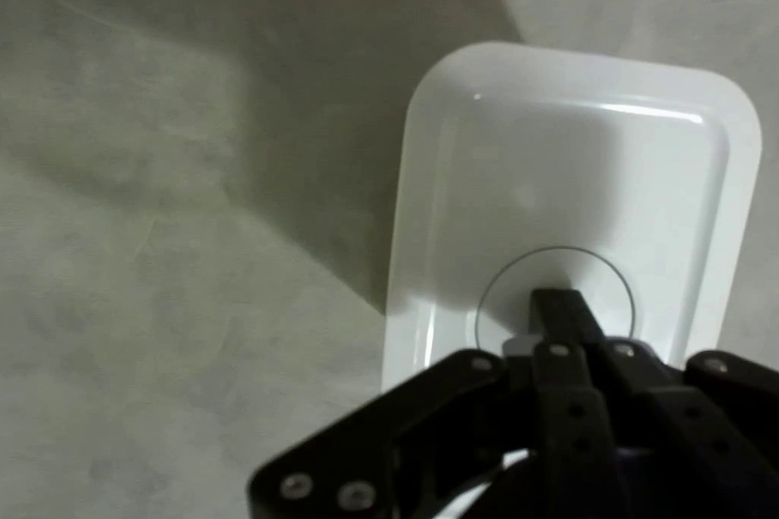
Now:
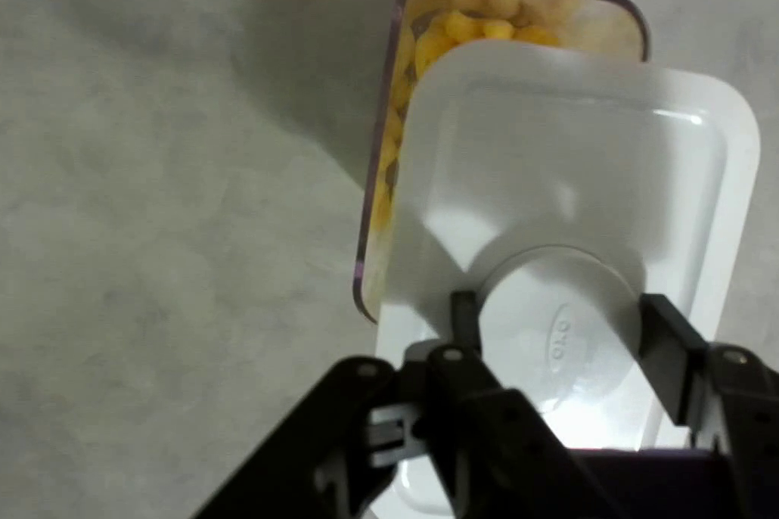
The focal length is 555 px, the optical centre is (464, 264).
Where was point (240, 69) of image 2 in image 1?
[234, 198]
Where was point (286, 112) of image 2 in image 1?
[291, 239]
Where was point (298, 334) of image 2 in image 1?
hidden
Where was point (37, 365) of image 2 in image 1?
out of view
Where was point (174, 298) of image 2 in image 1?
[173, 460]
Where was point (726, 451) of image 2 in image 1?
on the gripper
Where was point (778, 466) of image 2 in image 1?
on the gripper
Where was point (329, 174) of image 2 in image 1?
[345, 301]
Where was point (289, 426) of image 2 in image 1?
on the gripper
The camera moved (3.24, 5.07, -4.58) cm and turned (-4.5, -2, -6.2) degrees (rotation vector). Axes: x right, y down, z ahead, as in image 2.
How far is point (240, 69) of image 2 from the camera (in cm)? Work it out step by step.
Match in image 1: (234, 198)
Lens distortion: small
Without the rotation = (234, 198) rotated by (4.5, 2, 6.2) degrees = (264, 131)
Disparity in y = 131 - 69 = 62 px
Pixels from centre = 131 - 264 = -133 px
Depth = (focal length * move down - pixels from centre * move ahead) / disparity = (555 * 5.07 - (-133) * (-4.58)) / 62 = (2813.85 - 609.14) / 62 = 2204.71 / 62 = 35.6 cm
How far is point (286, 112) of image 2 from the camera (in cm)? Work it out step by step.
Match in image 1: (291, 239)
Lens distortion: small
Without the rotation = (291, 239) rotated by (4.5, 2, 6.2) degrees = (317, 178)
Disparity in y = 178 - 112 = 66 px
Pixels from centre = 178 - 264 = -86 px
Depth = (focal length * move down - pixels from centre * move ahead) / disparity = (555 * 5.07 - (-86) * (-4.58)) / 66 = (2813.85 - 393.88) / 66 = 2419.97 / 66 = 36.7 cm
